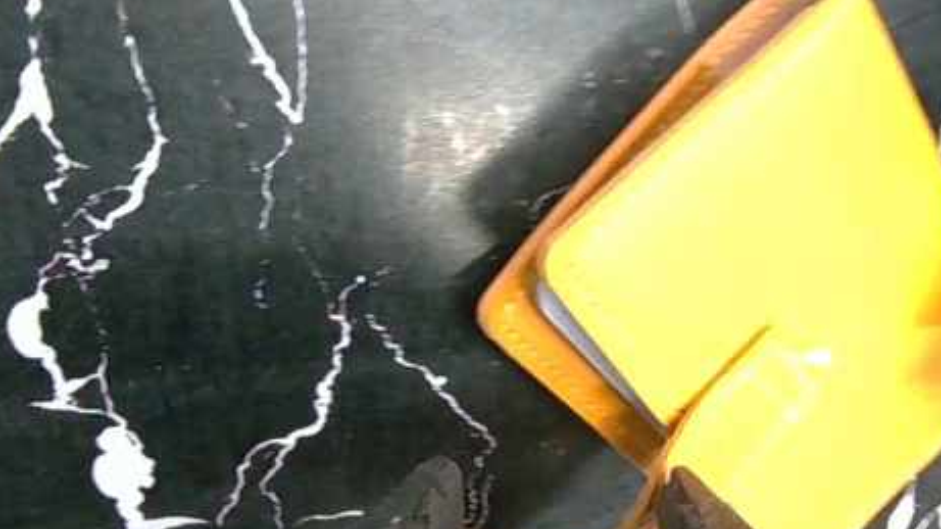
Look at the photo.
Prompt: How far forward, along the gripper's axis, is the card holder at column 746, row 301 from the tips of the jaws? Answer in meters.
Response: 0.021

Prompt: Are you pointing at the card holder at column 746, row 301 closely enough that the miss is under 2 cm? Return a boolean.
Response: false

